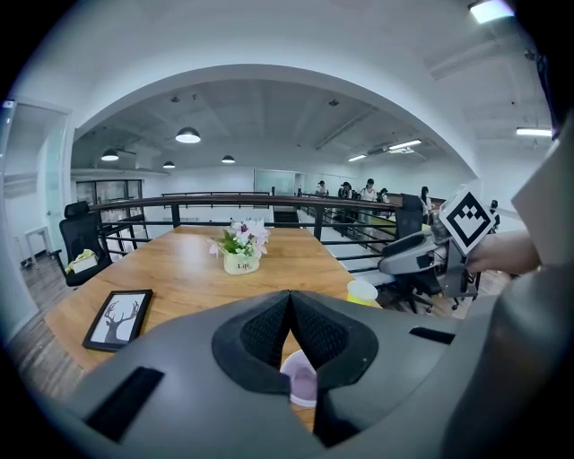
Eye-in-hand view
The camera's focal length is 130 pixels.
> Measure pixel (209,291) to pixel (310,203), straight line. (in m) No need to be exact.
I get 0.97 metres.
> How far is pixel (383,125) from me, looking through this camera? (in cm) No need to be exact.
Roughly 312 centimetres.
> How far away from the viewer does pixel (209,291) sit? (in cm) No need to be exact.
Approximately 34 centimetres.
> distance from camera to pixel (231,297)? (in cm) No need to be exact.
The camera is 34 centimetres from pixel (231,297).
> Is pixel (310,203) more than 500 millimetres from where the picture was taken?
yep
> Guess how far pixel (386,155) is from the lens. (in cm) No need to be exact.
Its depth is about 474 centimetres.
